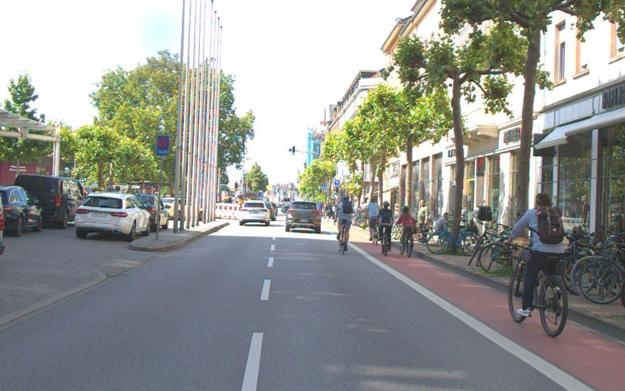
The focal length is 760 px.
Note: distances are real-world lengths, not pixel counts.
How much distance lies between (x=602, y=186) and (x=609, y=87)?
3041 mm

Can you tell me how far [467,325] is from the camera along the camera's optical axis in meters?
10.1

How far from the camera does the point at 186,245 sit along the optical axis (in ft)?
84.3

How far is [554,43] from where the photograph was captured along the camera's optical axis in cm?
2936

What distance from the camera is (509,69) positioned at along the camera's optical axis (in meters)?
24.0

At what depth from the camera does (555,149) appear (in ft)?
92.8

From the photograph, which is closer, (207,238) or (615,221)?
(615,221)

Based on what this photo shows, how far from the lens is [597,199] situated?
24.6 m

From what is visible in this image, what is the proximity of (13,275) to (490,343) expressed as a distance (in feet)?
29.8

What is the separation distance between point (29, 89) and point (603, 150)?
29.0 meters

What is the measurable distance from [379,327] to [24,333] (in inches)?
169

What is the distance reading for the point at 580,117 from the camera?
25990 mm

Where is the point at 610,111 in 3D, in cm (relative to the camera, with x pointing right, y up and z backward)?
(909, 243, -2339)

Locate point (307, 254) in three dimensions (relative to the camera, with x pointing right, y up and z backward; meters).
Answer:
(-0.16, -1.68, -22.53)

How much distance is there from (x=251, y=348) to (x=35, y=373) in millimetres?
2180

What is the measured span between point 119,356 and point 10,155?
3531cm

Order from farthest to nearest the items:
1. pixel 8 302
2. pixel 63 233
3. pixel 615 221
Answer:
pixel 63 233 > pixel 615 221 > pixel 8 302

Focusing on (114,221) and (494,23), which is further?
(114,221)

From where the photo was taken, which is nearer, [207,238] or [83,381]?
[83,381]

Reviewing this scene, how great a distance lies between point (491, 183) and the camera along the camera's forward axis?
37.3 m

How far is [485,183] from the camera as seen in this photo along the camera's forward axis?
37450 mm

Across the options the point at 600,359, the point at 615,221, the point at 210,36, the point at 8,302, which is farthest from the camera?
the point at 210,36

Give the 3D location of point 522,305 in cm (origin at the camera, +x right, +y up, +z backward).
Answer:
(296, -147, -1079)
